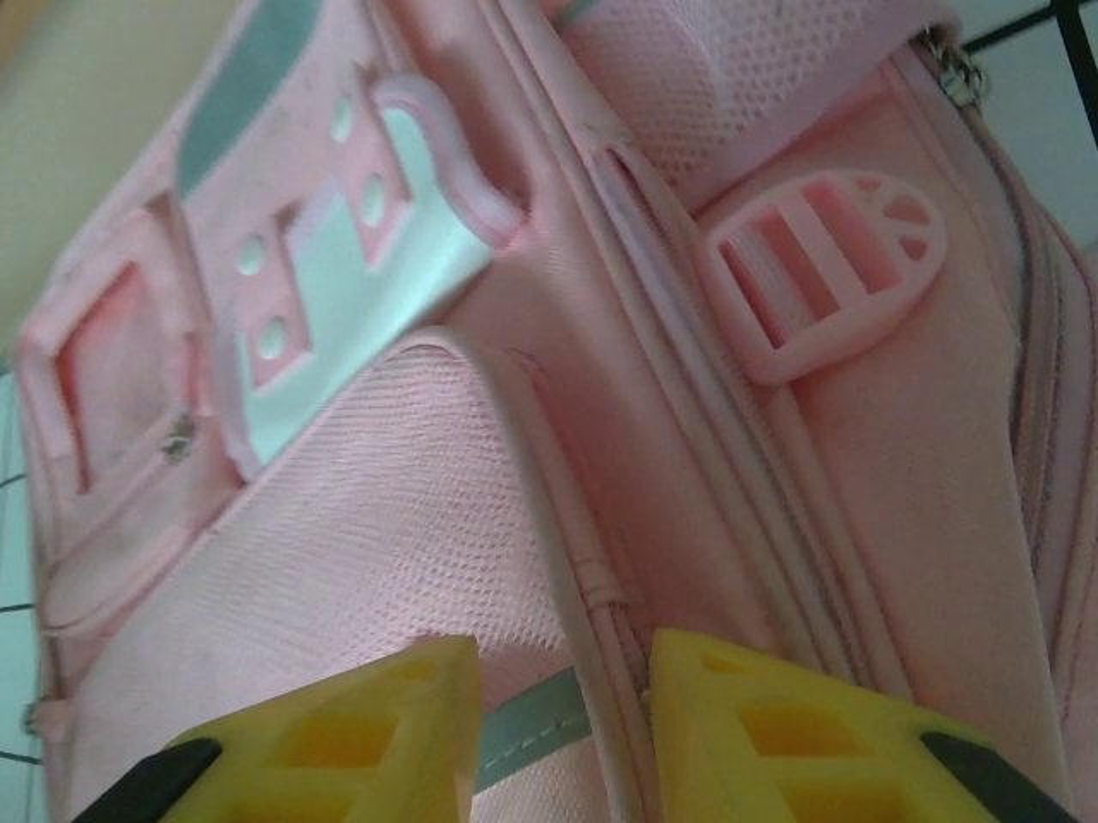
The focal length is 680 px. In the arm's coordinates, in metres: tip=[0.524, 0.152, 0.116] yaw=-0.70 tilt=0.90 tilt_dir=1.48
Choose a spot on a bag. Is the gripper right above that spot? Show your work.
Bag: pixel (555, 333)
Where the gripper would land: (587, 664)
Offset right in the image ≈ -0.016 m
Offset up in the image ≈ 0.058 m
Image right, in the arm's axes = (cos(yaw), sin(yaw)) = (cos(-0.70), sin(-0.70)) = (0.765, -0.644)
Image up, in the arm's axes = (-sin(yaw), cos(yaw)) = (0.644, 0.765)
Move = offset right × image right + offset up × image up = -0.016 × (0.765, -0.644) + 0.058 × (0.644, 0.765) = (0.025, 0.055) m
Target = tip + move = (0.524, 0.152) + (0.025, 0.055) = (0.549, 0.207) m
Length of the move = √(0.025² + 0.055²) = 0.060 m
Lined up (within 0.02 m)? 0.060 ≥ 0.02, so no
